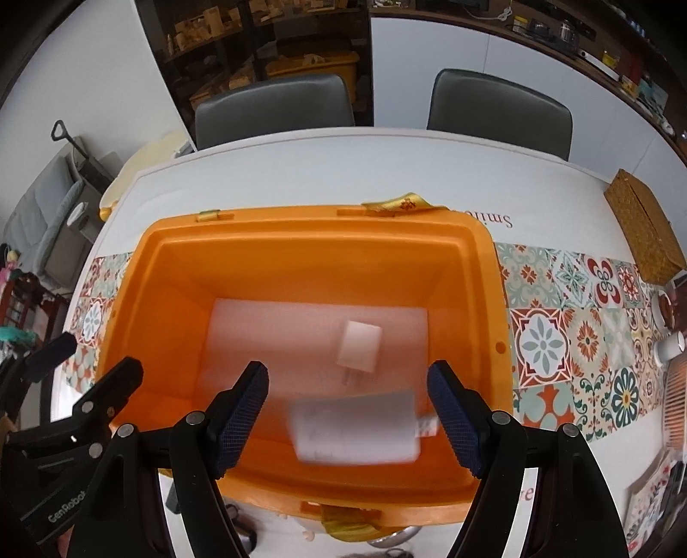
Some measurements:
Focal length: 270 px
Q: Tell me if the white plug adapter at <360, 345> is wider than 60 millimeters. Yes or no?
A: no
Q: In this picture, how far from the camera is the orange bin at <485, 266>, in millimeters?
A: 152 millimeters
